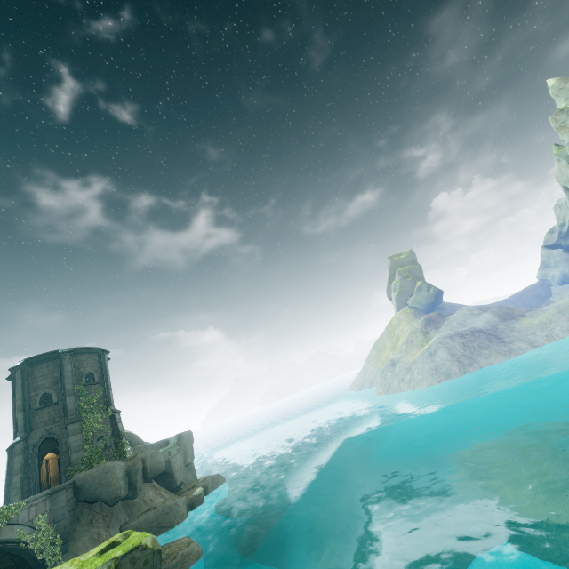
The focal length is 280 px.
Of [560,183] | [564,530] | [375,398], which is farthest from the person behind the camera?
[560,183]

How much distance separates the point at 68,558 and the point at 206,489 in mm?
9552

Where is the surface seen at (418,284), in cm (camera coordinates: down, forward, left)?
(-10, 6341, -2982)

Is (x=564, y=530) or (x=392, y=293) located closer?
(x=564, y=530)

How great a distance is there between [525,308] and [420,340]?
89.9ft

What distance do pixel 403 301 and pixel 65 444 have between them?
205 feet

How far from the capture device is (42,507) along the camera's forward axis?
52.5 feet

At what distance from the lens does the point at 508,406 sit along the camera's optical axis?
2445 centimetres

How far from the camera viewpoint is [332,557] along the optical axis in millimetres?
21000

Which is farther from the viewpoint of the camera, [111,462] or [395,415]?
[395,415]

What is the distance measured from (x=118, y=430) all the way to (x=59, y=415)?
4.56m

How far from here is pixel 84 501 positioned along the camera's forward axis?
18.9m

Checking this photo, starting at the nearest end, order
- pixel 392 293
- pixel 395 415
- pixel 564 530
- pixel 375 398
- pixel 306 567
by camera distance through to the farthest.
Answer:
pixel 564 530
pixel 306 567
pixel 395 415
pixel 375 398
pixel 392 293

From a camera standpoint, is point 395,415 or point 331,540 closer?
point 331,540

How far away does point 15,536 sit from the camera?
13773 millimetres

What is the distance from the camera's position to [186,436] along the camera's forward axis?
28797mm

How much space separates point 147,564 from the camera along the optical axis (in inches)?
331

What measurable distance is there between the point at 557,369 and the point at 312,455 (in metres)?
37.9

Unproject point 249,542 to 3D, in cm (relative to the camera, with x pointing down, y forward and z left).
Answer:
(2193, 2416, 298)

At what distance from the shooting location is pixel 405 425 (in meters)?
29.9

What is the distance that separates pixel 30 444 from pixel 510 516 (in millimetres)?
33495

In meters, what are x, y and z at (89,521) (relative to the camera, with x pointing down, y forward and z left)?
(15.20, 18.25, 12.52)

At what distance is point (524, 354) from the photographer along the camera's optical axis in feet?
98.6
